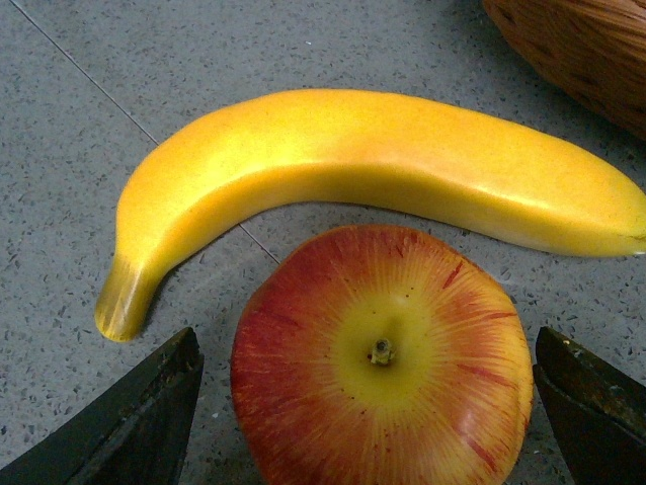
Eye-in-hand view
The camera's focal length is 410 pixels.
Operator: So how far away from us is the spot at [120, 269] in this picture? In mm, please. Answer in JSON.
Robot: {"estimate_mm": 139}
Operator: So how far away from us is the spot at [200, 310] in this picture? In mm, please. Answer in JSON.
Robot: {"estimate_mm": 151}
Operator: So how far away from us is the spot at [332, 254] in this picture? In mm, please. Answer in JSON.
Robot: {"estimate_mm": 88}
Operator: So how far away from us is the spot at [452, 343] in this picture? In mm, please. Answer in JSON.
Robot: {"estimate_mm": 78}
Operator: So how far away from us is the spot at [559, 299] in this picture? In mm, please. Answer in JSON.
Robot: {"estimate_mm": 145}
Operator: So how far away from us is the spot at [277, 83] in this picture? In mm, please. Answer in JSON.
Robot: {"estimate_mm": 196}
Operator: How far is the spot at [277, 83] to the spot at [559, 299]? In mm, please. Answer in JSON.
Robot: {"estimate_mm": 153}
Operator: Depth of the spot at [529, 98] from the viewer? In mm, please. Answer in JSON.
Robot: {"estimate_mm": 184}
